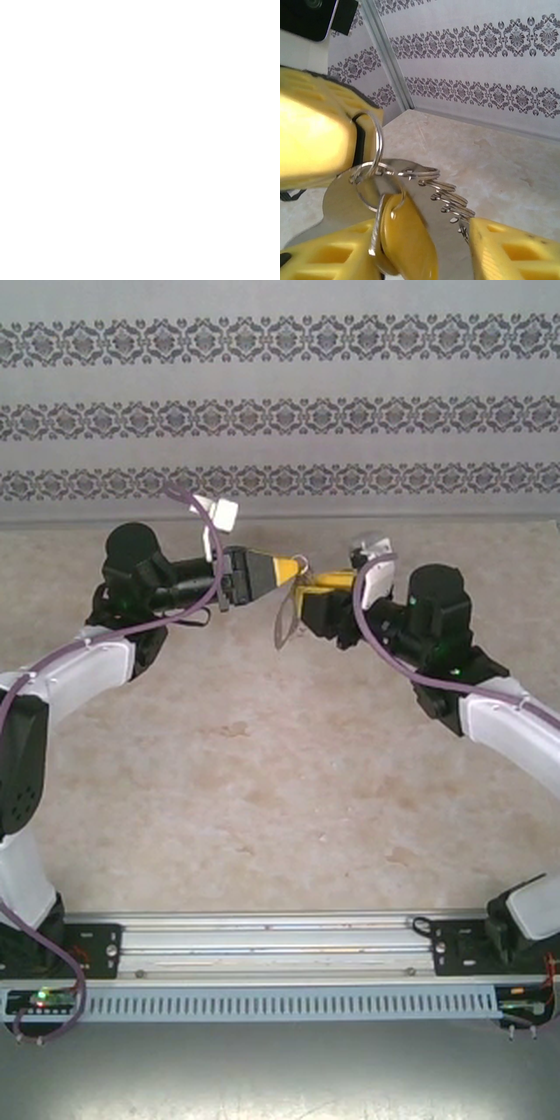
Is the key at column 407, row 245 less than 4 centimetres away from the gripper tips or not? -> yes
